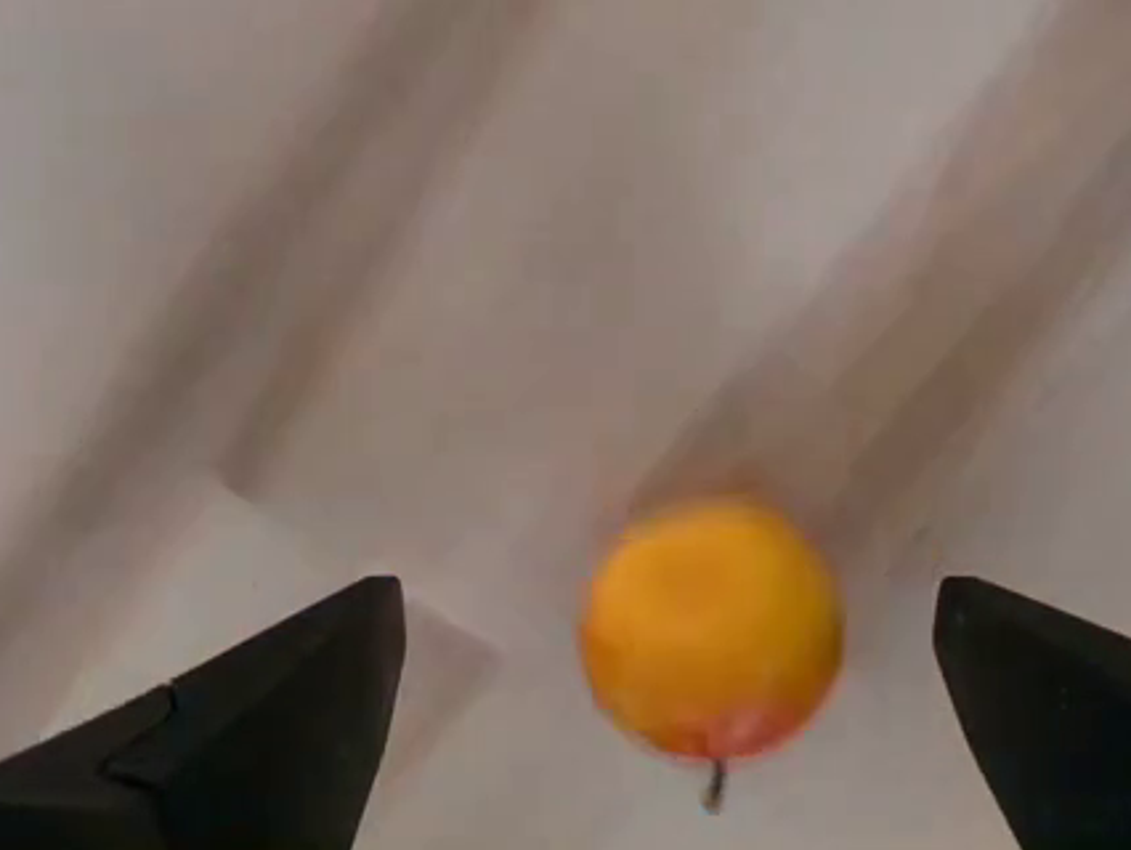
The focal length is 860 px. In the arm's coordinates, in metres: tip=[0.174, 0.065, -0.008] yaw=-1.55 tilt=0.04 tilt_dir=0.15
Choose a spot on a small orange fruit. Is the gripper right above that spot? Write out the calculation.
Small orange fruit: pixel (712, 625)
Going straight down, the gripper lands at: (678, 622)
Gap right in the image: about 0.003 m
Gap up in the image: about 0.007 m
Image right, in the arm's axes = (cos(yaw), sin(yaw)) = (cos(-1.55), sin(-1.55)) = (0.021, -1.000)
Image up, in the arm's axes = (-sin(yaw), cos(yaw)) = (1.000, 0.021)
Move = gap right * image right + gap up * image up = 0.003 * (0.021, -1.000) + 0.007 * (1.000, 0.021) = (0.007, -0.003) m
Target = tip + move = (0.174, 0.065) + (0.007, -0.003) = (0.181, 0.062) m
Distance to move = sqrt(0.007^2 + (-0.003)^2) = 0.008 m
Lined up (within 0.02 m)? 0.008 < 0.02, so yes
